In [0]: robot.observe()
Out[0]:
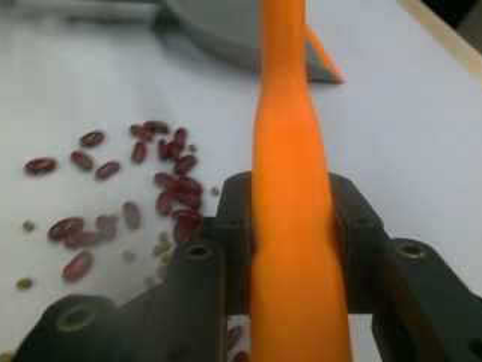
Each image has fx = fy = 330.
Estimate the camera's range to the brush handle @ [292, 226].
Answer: ~81 mm
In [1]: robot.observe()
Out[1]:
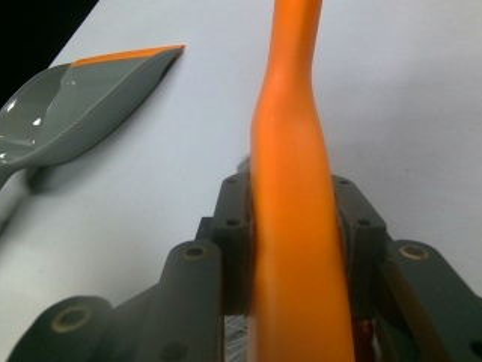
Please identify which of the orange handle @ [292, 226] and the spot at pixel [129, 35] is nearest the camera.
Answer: the orange handle @ [292, 226]
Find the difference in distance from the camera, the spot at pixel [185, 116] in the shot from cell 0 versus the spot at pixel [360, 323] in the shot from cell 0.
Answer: ~71 mm
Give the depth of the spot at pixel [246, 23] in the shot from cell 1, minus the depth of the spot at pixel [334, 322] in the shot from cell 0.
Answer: 176 mm
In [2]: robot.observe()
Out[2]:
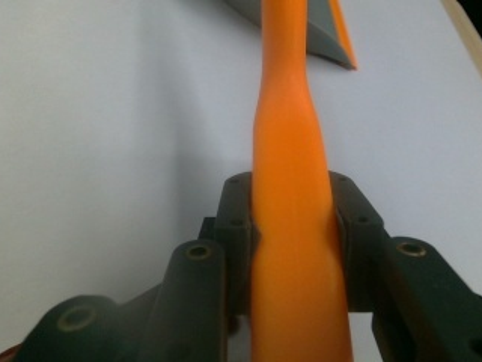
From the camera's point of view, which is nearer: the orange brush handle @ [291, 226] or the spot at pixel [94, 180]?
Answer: the orange brush handle @ [291, 226]
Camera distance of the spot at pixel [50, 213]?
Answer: ~125 mm
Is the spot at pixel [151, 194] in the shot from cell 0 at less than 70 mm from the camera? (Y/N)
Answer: N
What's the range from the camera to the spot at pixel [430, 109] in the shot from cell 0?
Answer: ~282 mm
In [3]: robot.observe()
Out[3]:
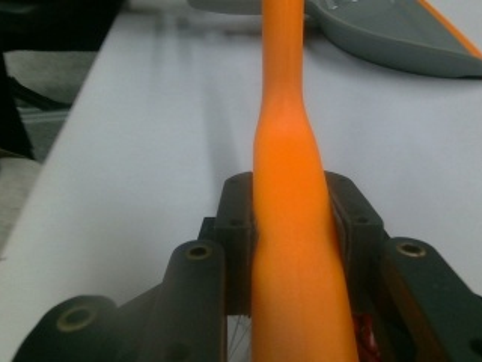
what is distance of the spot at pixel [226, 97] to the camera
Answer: ~242 mm
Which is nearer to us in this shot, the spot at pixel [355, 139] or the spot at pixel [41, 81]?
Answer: the spot at pixel [355, 139]
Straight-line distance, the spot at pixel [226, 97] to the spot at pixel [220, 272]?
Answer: ~194 mm
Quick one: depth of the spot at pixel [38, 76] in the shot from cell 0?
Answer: ~229 mm
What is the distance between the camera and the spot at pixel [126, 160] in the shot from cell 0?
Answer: ~197 mm
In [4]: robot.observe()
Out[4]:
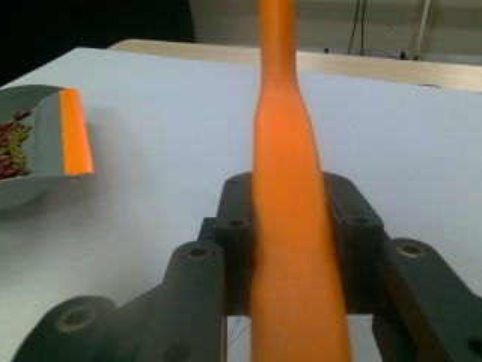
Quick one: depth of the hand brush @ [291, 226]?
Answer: ~87 mm
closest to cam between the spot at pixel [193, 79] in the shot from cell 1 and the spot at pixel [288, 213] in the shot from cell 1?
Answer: the spot at pixel [288, 213] in the shot from cell 1
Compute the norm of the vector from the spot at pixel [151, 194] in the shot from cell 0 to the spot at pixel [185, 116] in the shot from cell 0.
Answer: ~68 mm
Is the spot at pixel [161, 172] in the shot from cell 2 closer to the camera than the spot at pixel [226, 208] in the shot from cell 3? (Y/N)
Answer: N
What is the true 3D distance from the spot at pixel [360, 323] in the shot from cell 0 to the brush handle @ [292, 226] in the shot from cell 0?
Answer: ~106 mm
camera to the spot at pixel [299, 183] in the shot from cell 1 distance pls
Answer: ~81 mm
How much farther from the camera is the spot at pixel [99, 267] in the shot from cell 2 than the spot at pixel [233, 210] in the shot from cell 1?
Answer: 38 mm
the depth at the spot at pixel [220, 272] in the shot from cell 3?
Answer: ~65 mm
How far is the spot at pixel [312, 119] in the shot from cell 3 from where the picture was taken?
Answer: ~222 mm
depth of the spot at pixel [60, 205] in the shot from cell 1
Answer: ~246 mm
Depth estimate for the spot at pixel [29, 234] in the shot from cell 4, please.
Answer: ~250 mm
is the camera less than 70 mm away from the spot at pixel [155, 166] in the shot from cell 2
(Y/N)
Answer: N
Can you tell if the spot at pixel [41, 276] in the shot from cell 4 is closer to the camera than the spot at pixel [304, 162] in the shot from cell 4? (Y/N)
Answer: N
